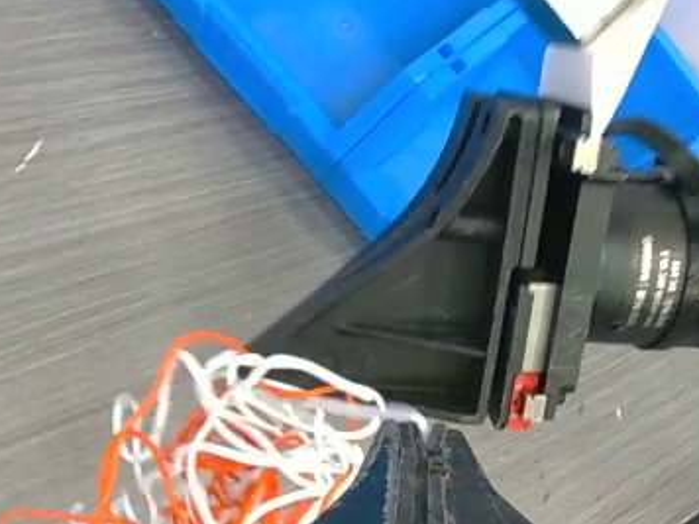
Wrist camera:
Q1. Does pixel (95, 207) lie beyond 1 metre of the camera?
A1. no

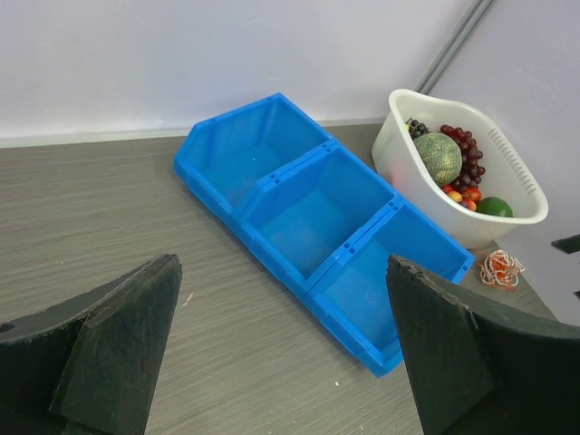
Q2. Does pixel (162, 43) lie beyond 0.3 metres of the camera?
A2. yes

